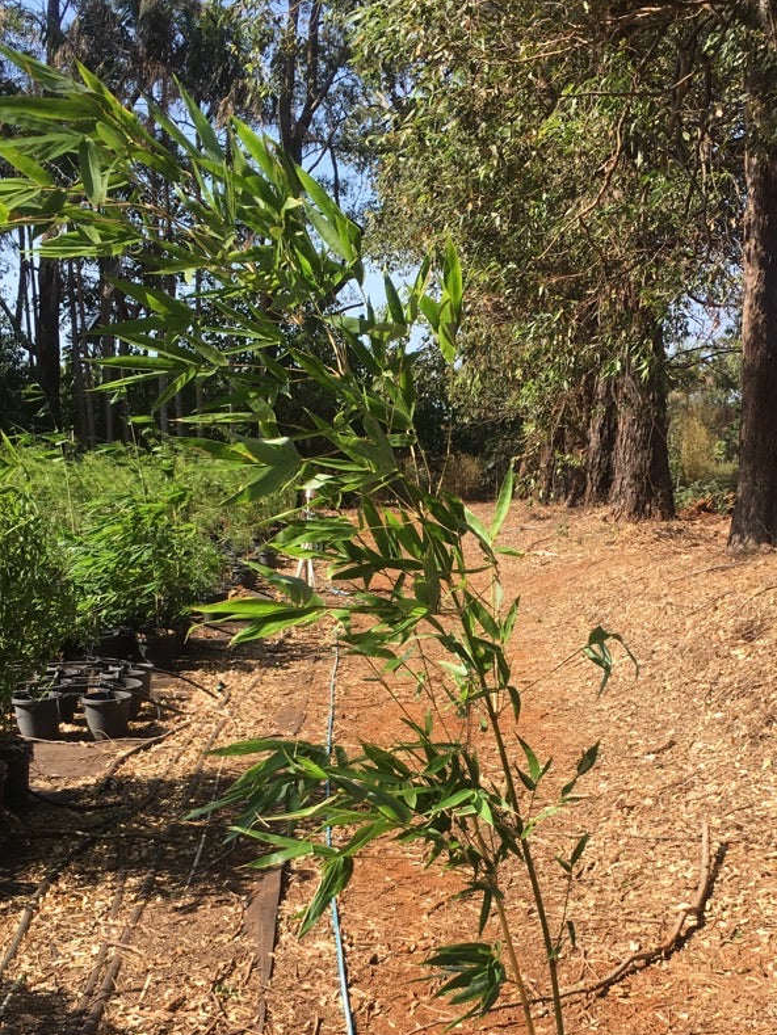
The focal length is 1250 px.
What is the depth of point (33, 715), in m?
7.613
